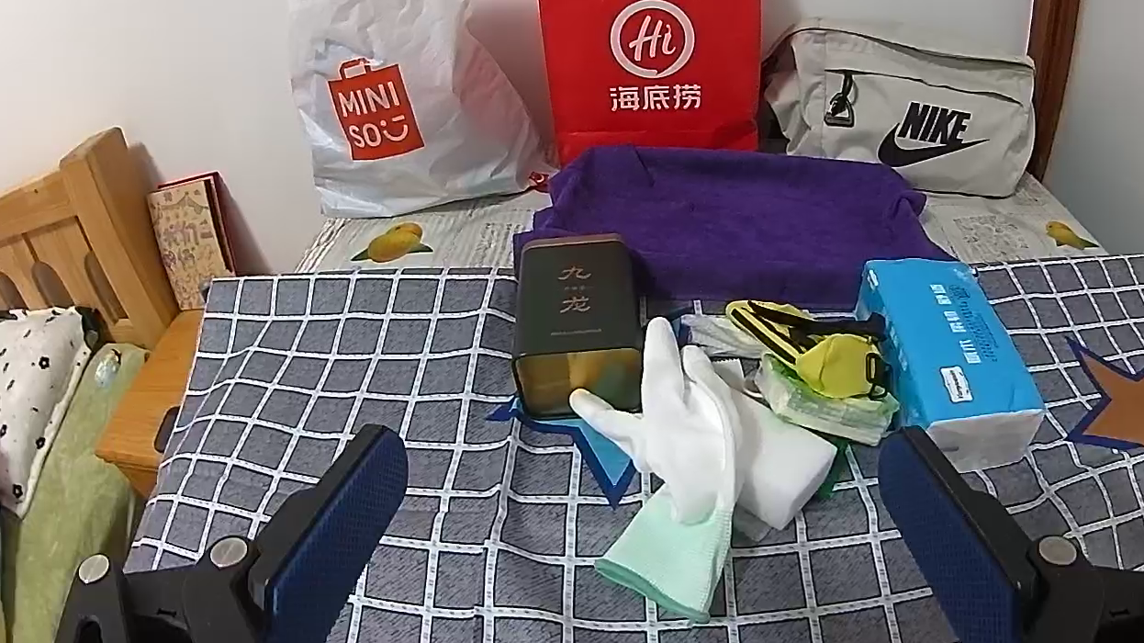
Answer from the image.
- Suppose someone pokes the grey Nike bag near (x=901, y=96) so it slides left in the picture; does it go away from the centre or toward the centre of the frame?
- toward the centre
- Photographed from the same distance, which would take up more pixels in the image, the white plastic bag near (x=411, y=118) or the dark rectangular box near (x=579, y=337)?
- the white plastic bag
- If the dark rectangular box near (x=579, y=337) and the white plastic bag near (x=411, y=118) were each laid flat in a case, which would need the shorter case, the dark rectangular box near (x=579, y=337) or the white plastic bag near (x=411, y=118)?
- the dark rectangular box
